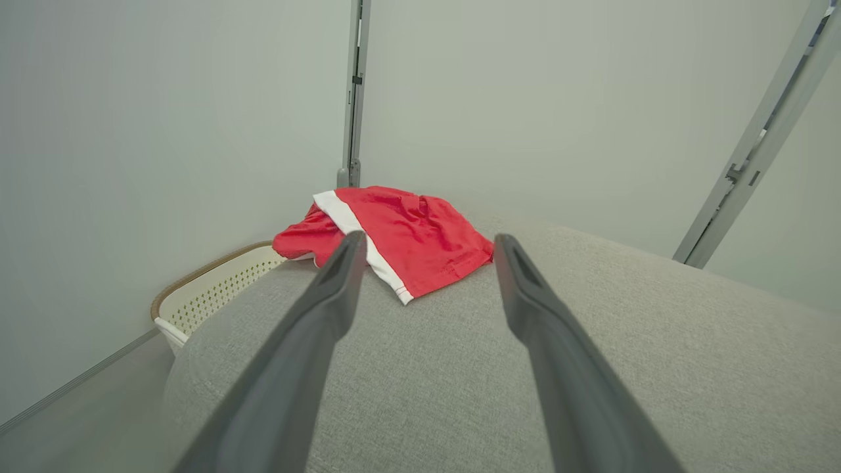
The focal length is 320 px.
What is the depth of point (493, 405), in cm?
24.8
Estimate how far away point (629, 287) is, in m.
0.395
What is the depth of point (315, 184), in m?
0.888
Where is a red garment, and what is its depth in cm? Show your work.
Location: (428, 248)
Endpoints: (310, 207), (472, 270)
Size in the image = √((472 − 310)² + (270 − 207)²) = 174 px
True size ≈ 22.8 cm
Depth = focal length × true size / size in the image = 320 × 22.8 / 174 = 41.9 cm
